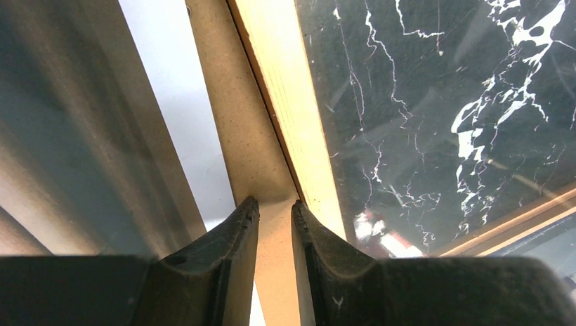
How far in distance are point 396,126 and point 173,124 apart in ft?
0.359

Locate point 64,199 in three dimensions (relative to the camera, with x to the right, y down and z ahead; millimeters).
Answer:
(-88, 15, 115)

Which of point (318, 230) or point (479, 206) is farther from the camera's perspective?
point (479, 206)

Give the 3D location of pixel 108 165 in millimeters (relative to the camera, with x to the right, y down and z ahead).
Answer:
(-68, 1, 113)

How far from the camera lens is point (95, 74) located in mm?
92

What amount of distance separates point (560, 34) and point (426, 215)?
136mm

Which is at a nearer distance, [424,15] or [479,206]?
[424,15]

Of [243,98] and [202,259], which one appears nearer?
[202,259]

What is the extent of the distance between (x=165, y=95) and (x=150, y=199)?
5.0 centimetres

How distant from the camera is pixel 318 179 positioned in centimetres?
15.8

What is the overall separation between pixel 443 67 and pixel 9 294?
6.45 inches

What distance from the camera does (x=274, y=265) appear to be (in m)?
0.203

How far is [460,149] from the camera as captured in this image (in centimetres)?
19.4

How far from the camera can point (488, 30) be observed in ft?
0.459

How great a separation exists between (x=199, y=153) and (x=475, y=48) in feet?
0.442

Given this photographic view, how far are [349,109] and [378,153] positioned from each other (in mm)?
40

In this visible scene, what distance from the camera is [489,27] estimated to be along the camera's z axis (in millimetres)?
138

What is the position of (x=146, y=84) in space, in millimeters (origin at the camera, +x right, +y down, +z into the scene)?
(-47, -26, 99)

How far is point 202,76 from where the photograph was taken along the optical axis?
10.4 centimetres

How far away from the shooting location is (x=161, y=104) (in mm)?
105

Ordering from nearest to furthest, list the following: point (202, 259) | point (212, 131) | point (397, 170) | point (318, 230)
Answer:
point (202, 259) → point (318, 230) → point (212, 131) → point (397, 170)

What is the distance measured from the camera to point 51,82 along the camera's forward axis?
89mm

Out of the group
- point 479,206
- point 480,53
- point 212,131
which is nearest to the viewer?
point 212,131
